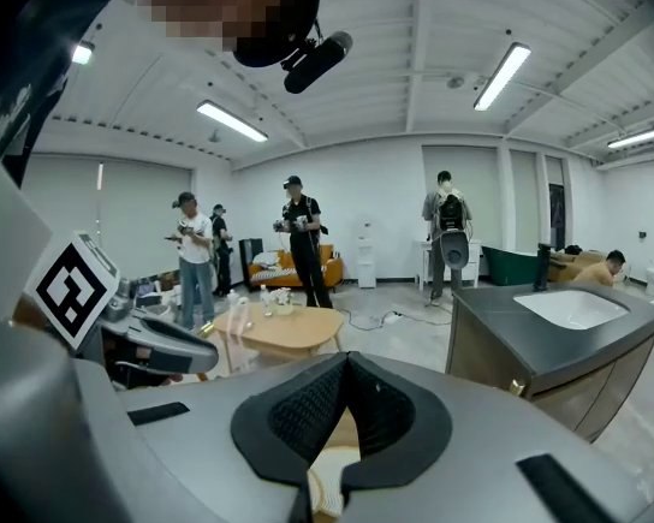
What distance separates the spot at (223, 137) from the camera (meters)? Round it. approximately 2.67 m
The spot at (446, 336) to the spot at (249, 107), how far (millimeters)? approximately 3326 mm
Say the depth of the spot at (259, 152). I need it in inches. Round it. approximately 134 in
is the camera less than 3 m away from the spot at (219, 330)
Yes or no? yes
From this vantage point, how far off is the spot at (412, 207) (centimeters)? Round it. approximately 279 cm
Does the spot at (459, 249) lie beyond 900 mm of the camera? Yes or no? yes
